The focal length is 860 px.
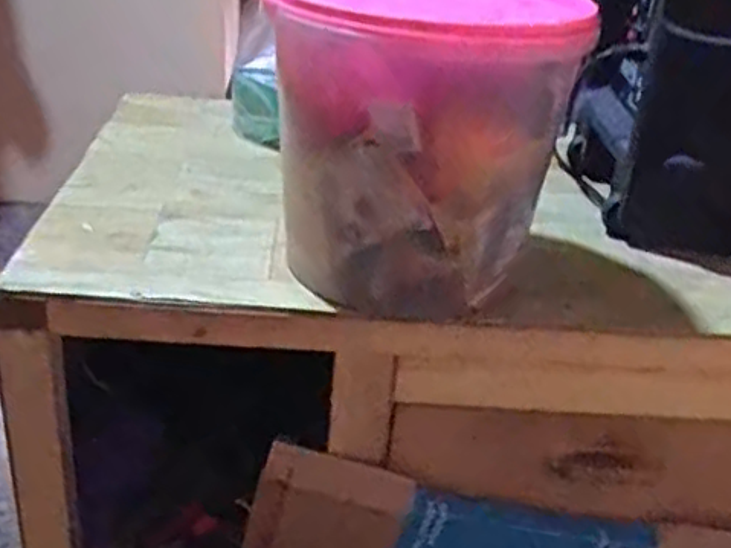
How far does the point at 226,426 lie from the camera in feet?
2.77

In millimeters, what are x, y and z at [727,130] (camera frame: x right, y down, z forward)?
(347, -138, 835)

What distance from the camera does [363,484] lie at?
0.78m

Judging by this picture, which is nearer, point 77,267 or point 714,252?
point 77,267

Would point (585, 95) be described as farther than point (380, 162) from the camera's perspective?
Yes

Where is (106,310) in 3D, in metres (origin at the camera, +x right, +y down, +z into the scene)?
(-0.210, 0.030, 0.695)

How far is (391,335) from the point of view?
0.73m

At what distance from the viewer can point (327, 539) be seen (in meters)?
0.79

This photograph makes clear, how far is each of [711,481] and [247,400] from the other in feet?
1.47

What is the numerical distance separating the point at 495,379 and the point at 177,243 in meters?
0.31

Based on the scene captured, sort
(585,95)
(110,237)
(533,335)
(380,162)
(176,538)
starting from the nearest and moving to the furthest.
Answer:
1. (380,162)
2. (533,335)
3. (110,237)
4. (176,538)
5. (585,95)

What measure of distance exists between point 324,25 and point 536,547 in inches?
20.23

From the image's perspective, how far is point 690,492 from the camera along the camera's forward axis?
0.81 m

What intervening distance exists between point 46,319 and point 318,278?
0.23 meters

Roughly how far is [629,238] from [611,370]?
20.1 centimetres

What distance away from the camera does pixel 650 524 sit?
81.8 cm

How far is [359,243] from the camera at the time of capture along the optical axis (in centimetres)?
69.5

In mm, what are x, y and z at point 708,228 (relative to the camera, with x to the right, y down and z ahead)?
(352, -47, 886)

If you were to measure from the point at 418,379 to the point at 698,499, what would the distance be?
11.95 inches

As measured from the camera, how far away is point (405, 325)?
722 mm

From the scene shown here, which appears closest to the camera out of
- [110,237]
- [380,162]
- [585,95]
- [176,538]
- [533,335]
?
[380,162]

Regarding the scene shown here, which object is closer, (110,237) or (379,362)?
(379,362)

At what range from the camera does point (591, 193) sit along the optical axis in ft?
3.50
